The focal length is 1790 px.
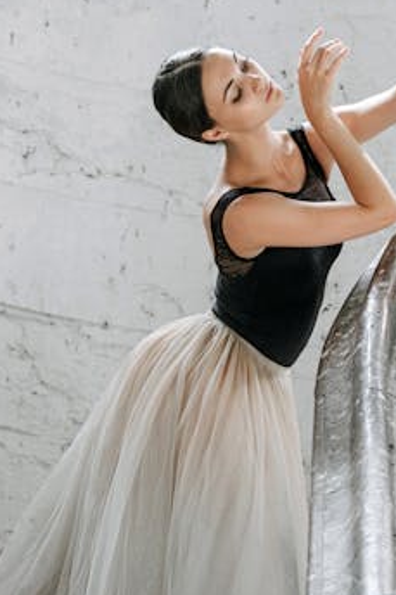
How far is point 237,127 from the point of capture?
317 centimetres

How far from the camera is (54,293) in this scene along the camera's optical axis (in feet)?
16.6

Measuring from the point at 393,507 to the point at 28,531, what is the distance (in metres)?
1.46

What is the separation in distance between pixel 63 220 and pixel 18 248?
0.52ft

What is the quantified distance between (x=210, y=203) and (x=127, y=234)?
2032mm

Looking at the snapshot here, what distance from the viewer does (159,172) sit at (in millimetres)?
5234

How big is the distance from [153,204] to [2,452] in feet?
2.83

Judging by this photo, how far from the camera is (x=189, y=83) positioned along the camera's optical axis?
10.4 feet

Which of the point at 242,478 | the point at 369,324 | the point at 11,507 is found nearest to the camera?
the point at 369,324

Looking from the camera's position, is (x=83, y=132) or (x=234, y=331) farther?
(x=83, y=132)

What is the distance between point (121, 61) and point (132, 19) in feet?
0.46

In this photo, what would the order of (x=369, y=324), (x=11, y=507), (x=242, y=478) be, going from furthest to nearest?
(x=11, y=507)
(x=242, y=478)
(x=369, y=324)

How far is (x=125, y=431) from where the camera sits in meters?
3.26

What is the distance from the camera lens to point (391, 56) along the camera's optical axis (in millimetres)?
5311

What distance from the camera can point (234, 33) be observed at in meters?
5.36

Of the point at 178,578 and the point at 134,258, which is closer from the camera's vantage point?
the point at 178,578

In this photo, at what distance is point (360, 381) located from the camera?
2.42 metres

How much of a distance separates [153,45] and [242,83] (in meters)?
2.17

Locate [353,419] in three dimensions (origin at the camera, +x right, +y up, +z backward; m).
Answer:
(0.20, -0.16, -2.28)

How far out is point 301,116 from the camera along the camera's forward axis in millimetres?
5250

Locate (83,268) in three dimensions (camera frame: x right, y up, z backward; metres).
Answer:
(-0.32, 0.08, -5.11)

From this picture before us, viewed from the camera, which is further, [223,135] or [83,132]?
[83,132]

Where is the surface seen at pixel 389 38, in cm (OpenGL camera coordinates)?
(57, 77, -533)
